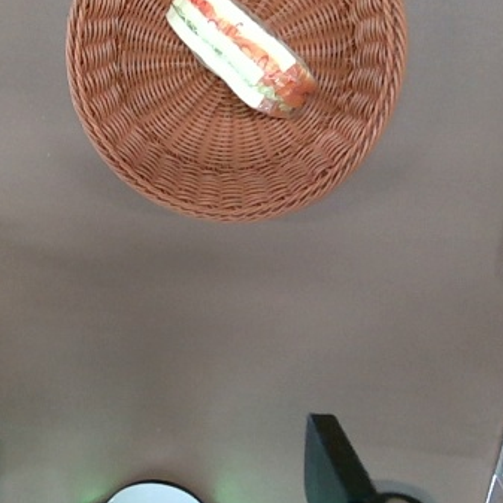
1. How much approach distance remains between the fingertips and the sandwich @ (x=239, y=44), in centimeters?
about 31.9 cm
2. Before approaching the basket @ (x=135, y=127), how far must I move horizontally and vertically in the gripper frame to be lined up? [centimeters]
left: 3.3 cm and up: 9.1 cm
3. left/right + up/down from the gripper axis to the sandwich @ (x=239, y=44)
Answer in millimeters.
right: 58 mm and up: 154 mm
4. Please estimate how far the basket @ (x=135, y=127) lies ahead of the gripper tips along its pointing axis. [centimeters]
about 42.8 cm
